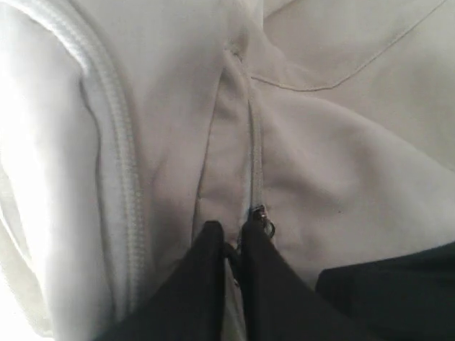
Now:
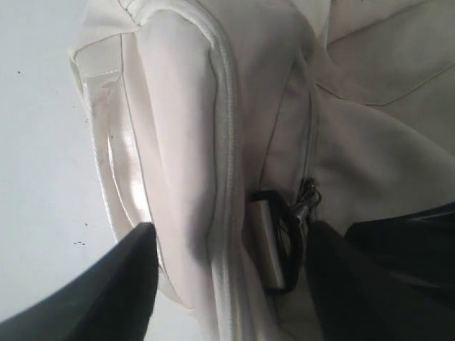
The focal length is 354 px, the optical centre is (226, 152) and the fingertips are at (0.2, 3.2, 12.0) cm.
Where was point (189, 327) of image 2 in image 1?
out of view
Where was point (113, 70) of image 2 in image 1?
out of view
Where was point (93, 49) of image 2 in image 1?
out of view
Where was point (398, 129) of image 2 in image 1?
[352, 124]
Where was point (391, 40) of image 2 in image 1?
[336, 7]
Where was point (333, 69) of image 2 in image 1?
[273, 55]
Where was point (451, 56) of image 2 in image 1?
[405, 20]
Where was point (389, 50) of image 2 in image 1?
[334, 20]
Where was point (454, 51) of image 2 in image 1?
[409, 14]
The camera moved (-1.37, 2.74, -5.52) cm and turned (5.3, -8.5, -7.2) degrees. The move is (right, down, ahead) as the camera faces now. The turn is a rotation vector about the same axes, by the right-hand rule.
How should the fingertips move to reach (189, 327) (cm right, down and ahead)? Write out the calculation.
Match in image 1: out of view, so can't triangulate
Depth ≈ 27.5 cm
Right of the camera ≈ -2.9 cm
Down from the camera ≈ 13.4 cm
Offset = (right, down, depth) − fingertips = (-2.9, 13.4, 27.5) − (0.2, 3.2, 12.0) = (-3.1, 10.2, 15.5) cm
Between the fingers? no
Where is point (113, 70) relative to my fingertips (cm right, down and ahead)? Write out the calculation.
Match in image 1: out of view, so can't triangulate
Depth ≈ 25.7 cm
Right of the camera = (x − centre x) × depth ÷ focal length = (113 − 226) × 25.7 ÷ 354 = -8.2 cm
Down from the camera = (y − centre y) × depth ÷ focal length = (70 − 152) × 25.7 ÷ 354 = -6.0 cm
Offset = (right, down, depth) − fingertips = (-8.2, -6.0, 25.7) − (0.2, 3.2, 12.0) = (-8.4, -9.2, 13.7) cm
Between the fingers? no
